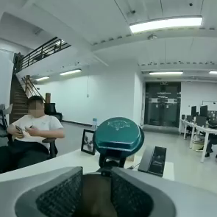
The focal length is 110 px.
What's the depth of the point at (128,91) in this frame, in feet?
12.6 ft
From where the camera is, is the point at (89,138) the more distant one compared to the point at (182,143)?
no
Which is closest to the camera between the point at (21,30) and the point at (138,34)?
the point at (138,34)
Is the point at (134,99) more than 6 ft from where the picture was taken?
yes
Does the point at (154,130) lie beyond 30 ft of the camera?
no
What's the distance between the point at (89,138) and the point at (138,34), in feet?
9.0 ft
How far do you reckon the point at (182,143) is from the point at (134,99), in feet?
7.8 ft
